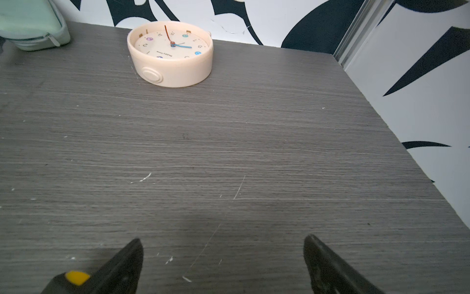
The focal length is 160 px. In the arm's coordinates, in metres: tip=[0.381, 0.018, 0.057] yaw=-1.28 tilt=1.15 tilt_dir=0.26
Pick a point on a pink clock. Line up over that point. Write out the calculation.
Pink clock: at (172, 54)
Where the gripper would land: (221, 254)
Gap right in the image ≈ -0.075 m
Gap up in the image ≈ 0.224 m
Image right, in the arm's axes = (cos(yaw), sin(yaw)) = (cos(-1.28), sin(-1.28)) = (0.287, -0.958)
Image up, in the arm's axes = (-sin(yaw), cos(yaw)) = (0.958, 0.287)
Move = gap right * image right + gap up * image up = -0.075 * (0.287, -0.958) + 0.224 * (0.958, 0.287) = (0.193, 0.136) m
Goal = tip + move = (0.381, 0.018) + (0.193, 0.136) = (0.574, 0.154) m
Length of the move = sqrt(0.193^2 + 0.136^2) = 0.236 m
Lined up to begin with (within 0.02 m)? 0.236 >= 0.02, so no
